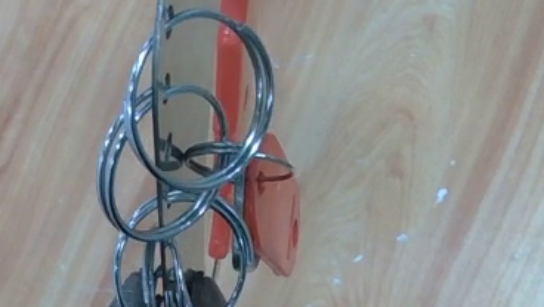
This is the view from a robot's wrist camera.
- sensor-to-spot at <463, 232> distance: 29.4 cm.
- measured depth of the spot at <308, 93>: 32.5 cm.
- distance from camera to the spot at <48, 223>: 32.1 cm.
